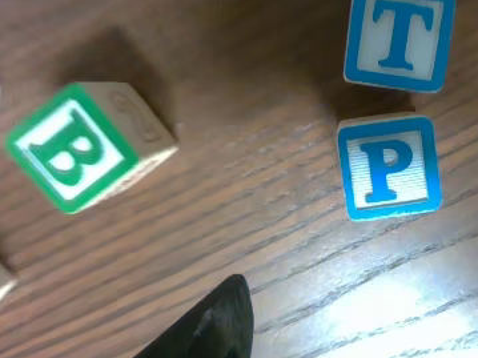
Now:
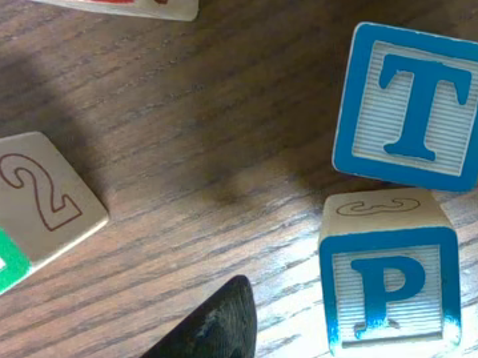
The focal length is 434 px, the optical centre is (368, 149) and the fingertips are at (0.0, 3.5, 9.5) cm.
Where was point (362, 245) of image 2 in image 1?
[367, 133]
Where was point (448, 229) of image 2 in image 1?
[425, 119]
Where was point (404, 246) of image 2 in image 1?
[396, 133]
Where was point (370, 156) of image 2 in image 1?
[369, 69]
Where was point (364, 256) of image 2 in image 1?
[369, 140]
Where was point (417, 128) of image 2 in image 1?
[399, 48]
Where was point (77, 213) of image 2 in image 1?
[159, 136]
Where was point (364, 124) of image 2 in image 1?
[364, 47]
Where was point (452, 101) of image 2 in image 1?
[422, 29]
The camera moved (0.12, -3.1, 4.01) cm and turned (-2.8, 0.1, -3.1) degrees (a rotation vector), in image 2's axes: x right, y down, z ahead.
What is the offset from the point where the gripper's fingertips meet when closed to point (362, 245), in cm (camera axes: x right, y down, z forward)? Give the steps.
Match in image 1: (367, 133)
Lens distortion: small
Corrected for the turn = (367, 133) rotated by (2.8, -0.1, 3.1) degrees = (368, 112)
Disparity in y = 112 - 245 = -133 px
Pixels from centre = 112 - 149 = -37 px
Depth = (focal length * move down - pixels from centre * move ahead) / disparity = (434 * (-3.1) - (-37) * 4.01) / (-133) = (-1345.4 - (-148.37)) / (-133) = -1197.03 / (-133) = 9.0 cm
Right of the camera = (x - centre x) * depth / focal length = (362 - 368) * 9.0 / 434 = -0.1 cm
Down from the camera = (y - centre y) * depth / focal length = (245 - 149) * 9.0 / 434 = 2.0 cm
From the fingertips = (right, down, depth) - fingertips = (-0.1, 2.0, 9.0) - (0.0, 3.5, 9.5) = (-0.1, -1.5, -0.5) cm
Would the fingertips close on that exact spot? maybe
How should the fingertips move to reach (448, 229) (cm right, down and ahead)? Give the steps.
Match in image 1: (425, 119)
Lens distortion: small
Corrected for the turn = (425, 119) rotated by (2.8, -0.1, 3.1) degrees = (427, 101)
Disparity in y = 101 - 229 = -128 px
Pixels from centre = 101 - 149 = -48 px
Depth = (focal length * move down - pixels from centre * move ahead) / disparity = (434 * (-3.1) - (-48) * 4.01) / (-128) = (-1345.4 - (-192.48)) / (-128) = -1152.92 / (-128) = 9.0 cm
Right of the camera = (x - centre x) * depth / focal length = (448 - 368) * 9.0 / 434 = 1.7 cm
Down from the camera = (y - centre y) * depth / focal length = (229 - 149) * 9.0 / 434 = 1.7 cm
From the fingertips = (right, down, depth) - fingertips = (1.7, 1.7, 9.0) - (0.0, 3.5, 9.5) = (1.7, -1.8, -0.5) cm
Would the fingertips close on that exact spot? no
